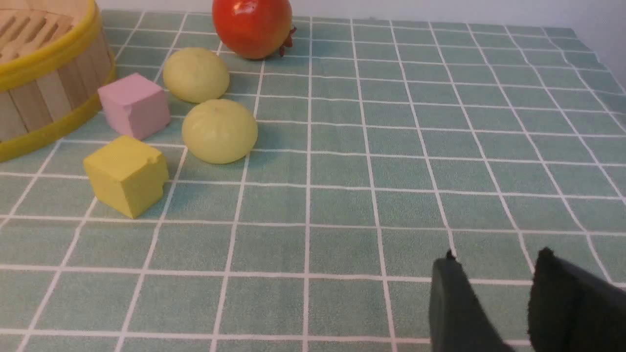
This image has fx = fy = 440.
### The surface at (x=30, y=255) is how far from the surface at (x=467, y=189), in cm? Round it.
30 cm

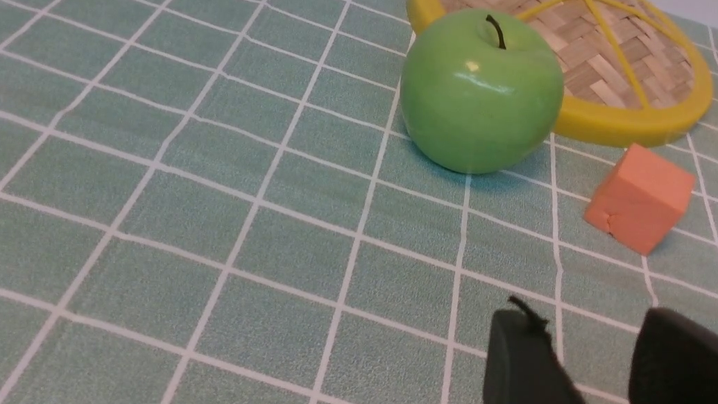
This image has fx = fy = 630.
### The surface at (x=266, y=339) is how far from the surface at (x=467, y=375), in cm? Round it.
8 cm

